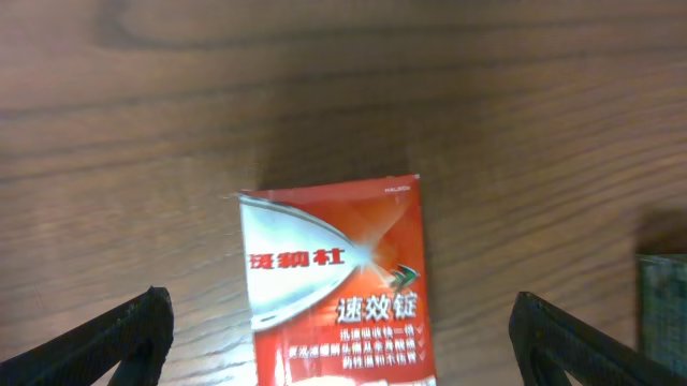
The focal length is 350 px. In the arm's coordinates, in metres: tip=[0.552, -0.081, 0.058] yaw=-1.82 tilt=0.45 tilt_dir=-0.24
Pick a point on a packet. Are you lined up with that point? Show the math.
Packet: pixel (333, 235)
Spot straight below the gripper: (340, 288)
Gap right in the picture ≈ -0.003 m
Gap up in the picture ≈ 0.020 m
Picture right, in the arm's axes = (cos(yaw), sin(yaw)) = (cos(-1.82), sin(-1.82)) = (-0.247, -0.969)
Picture up, in the arm's axes = (-sin(yaw), cos(yaw)) = (0.969, -0.247)
Move = gap right * picture right + gap up * picture up = -0.003 * (-0.247, -0.969) + 0.020 * (0.969, -0.247) = (0.020, -0.002) m
Goal = tip + move = (0.552, -0.081) + (0.020, -0.002) = (0.572, -0.083) m
Distance to move = sqrt(0.020^2 + (-0.002)^2) = 0.02010 m
Lined up (within 0.02 m)? 0.02010 >= 0.02, so no
